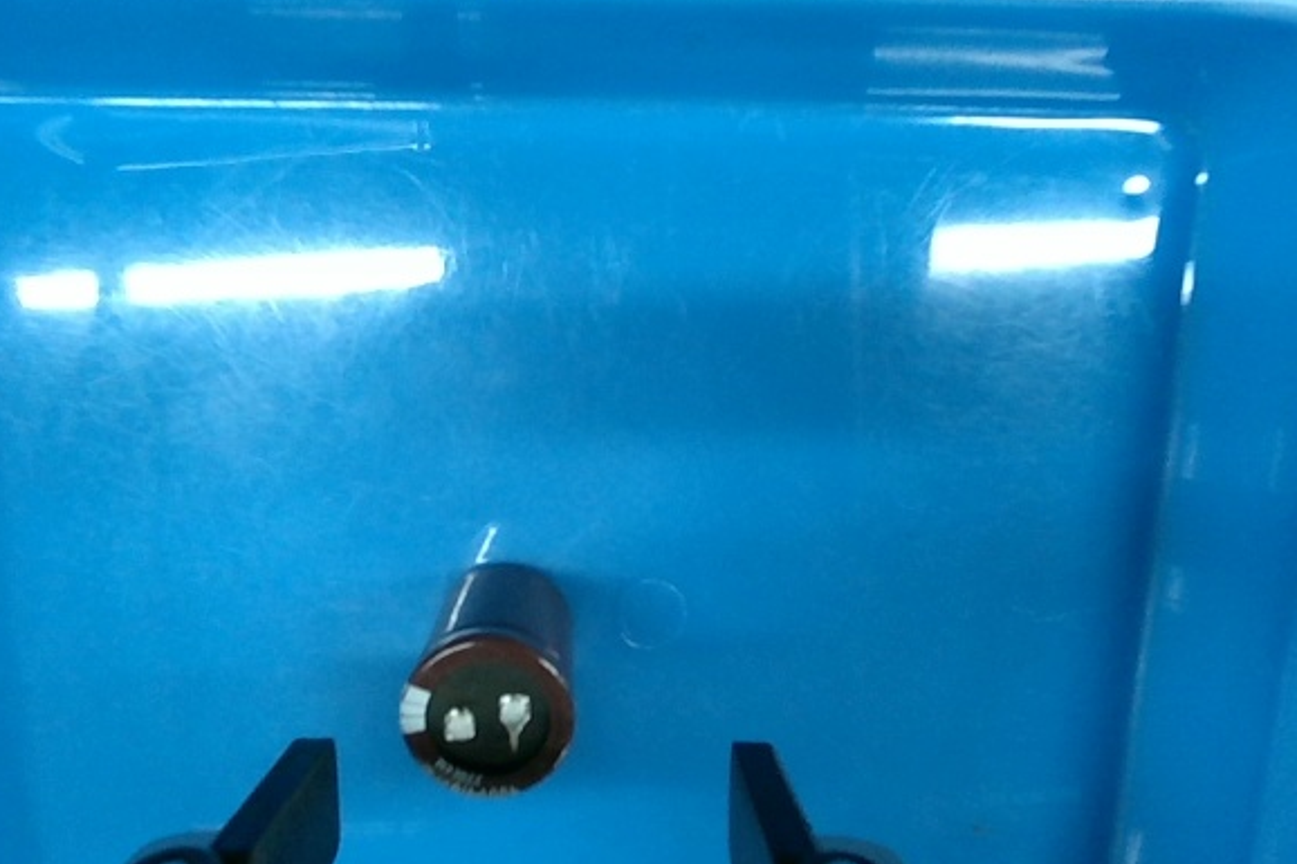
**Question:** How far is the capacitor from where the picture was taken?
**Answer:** I'd estimate 14.2 centimetres.

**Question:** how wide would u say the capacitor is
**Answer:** Close to 2.6 centimetres.

